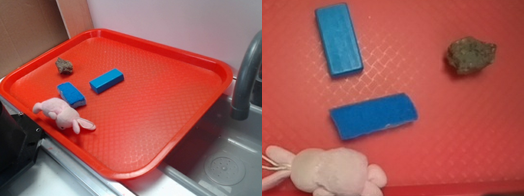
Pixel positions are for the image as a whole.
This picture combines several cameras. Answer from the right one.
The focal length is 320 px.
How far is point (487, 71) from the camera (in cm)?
28.9
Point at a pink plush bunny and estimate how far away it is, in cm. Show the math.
Pixel: (325, 172)
Opposite edges: (276, 166), (387, 181)
Size in the image = sqrt((387 - 276)^2 + (181 - 166)^2) = 112 px
True size: about 9.5 cm
Depth = focal length * true size / size in the image = 320 * 9.5 / 112 = 27.1 cm
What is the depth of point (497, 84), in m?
0.29
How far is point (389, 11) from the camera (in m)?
0.29
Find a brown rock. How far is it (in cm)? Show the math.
Pixel: (471, 53)
Opposite edges: (447, 64), (495, 45)
Size in the image = sqrt((495 - 447)^2 + (64 - 45)^2) = 52 px
True size: about 4.5 cm
Depth = focal length * true size / size in the image = 320 * 4.5 / 52 = 27.7 cm
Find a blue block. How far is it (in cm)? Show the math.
Pixel: (338, 40)
Opposite edges: (330, 6), (348, 74)
Size in the image = sqrt((348 - 330)^2 + (74 - 6)^2) = 70 px
True size: about 6.4 cm
Depth = focal length * true size / size in the image = 320 * 6.4 / 70 = 29.3 cm
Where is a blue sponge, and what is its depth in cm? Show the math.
Pixel: (374, 116)
Opposite edges: (335, 126), (413, 104)
Size in the image = sqrt((413 - 335)^2 + (126 - 104)^2) = 81 px
True size: about 7.1 cm
Depth = focal length * true size / size in the image = 320 * 7.1 / 81 = 28.0 cm
